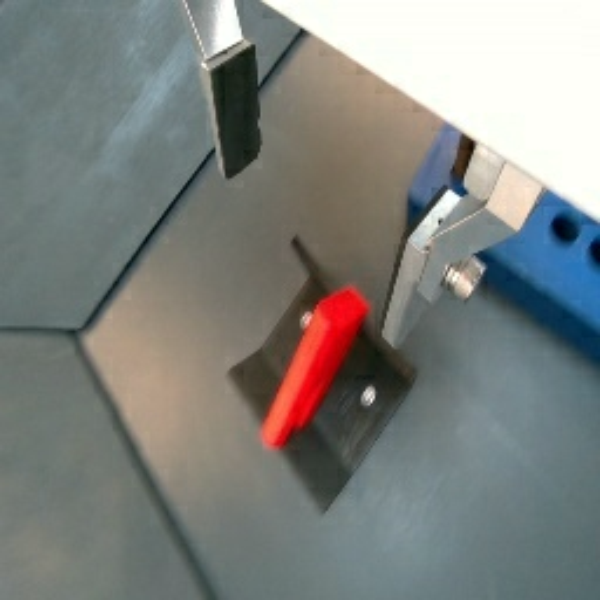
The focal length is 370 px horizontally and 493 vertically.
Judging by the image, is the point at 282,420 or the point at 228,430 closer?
the point at 282,420

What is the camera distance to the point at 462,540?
0.284m

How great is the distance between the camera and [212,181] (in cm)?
41.1

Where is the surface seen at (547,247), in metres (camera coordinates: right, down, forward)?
(0.184, -0.029, 0.262)

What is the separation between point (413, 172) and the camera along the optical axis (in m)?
0.352

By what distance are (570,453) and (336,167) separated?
0.891 ft

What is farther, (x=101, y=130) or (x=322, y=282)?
(x=101, y=130)

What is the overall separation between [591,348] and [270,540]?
0.280 metres

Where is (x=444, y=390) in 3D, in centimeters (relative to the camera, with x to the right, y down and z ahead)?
(12.8, 5.7, 30.8)

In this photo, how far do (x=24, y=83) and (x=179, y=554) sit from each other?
0.369 m

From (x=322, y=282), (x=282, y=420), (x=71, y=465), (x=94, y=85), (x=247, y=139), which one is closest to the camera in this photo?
(x=247, y=139)

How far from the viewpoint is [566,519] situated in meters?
0.269

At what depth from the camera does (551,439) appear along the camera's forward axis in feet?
0.922

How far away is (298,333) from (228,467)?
115 mm

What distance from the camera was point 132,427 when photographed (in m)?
0.378

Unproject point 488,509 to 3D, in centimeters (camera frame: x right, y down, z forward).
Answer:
(15.3, 12.3, 28.3)

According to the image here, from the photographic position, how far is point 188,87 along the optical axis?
39.2 cm

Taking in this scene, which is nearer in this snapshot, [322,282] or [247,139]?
[247,139]

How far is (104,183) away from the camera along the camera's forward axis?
0.390 m

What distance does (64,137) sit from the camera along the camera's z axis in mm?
372

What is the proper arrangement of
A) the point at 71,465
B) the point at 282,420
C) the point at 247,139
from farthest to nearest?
the point at 71,465
the point at 282,420
the point at 247,139

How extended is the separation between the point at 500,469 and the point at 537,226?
0.144 m

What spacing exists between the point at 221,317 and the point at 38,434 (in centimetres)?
19.2
